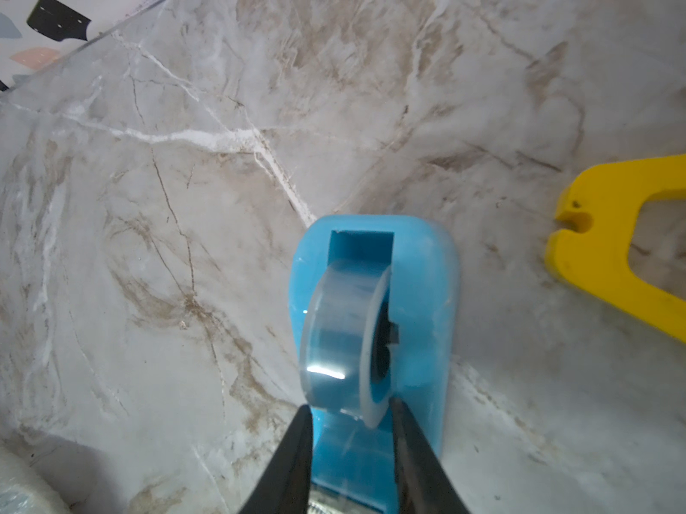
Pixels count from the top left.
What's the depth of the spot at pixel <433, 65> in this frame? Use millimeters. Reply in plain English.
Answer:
It's 126 mm away.
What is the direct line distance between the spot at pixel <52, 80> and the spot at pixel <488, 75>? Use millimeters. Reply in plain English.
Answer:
The distance is about 369 mm.
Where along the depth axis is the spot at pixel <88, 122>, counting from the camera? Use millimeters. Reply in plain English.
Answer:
Somewhere near 241 mm.
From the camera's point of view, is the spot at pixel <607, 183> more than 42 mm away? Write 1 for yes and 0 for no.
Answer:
1
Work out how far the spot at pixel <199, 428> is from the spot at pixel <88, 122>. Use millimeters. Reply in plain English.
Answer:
I'd say 241 mm.
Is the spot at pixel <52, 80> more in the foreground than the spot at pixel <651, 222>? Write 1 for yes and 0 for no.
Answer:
0
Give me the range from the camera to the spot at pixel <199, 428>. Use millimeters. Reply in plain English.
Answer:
I'd estimate 173 mm.
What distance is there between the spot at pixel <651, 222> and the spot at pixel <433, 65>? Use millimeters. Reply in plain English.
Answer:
Roughly 99 mm in a straight line.
